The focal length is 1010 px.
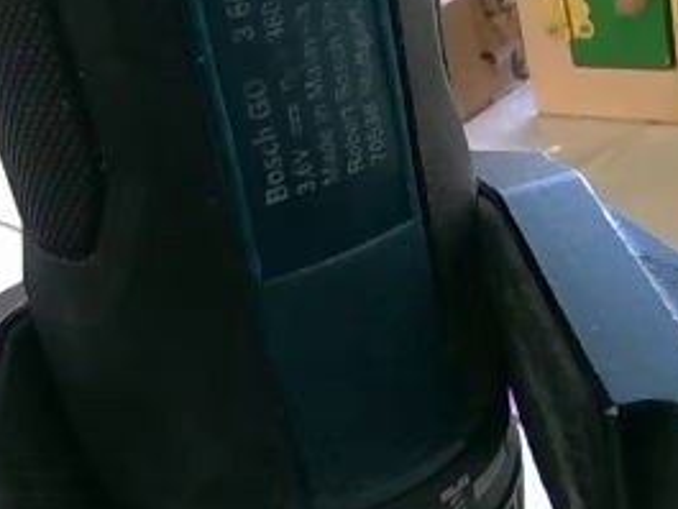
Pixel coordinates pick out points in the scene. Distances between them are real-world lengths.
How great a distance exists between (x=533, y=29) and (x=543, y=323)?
1.438 feet

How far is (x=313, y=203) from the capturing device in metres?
0.066

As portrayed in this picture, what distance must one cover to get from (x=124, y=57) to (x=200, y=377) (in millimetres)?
23

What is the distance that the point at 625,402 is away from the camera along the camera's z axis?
0.061 m

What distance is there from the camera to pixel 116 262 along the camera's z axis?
66mm

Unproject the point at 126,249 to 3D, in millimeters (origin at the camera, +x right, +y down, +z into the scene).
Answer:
(-14, 0, 65)

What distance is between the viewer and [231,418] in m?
0.071

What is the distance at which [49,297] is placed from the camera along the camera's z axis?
71 mm

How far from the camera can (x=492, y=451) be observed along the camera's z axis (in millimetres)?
83

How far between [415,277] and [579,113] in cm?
43.9

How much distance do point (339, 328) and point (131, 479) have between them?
2.1cm

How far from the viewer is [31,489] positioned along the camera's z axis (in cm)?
7.1

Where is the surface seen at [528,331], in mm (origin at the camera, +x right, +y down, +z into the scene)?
(13, 5, 72)

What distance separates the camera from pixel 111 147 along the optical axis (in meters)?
0.062

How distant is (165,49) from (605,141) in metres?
0.430

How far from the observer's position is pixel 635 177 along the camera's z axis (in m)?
0.434

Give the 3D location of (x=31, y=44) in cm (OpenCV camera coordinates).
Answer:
(-1.9, -1.3, 6.0)
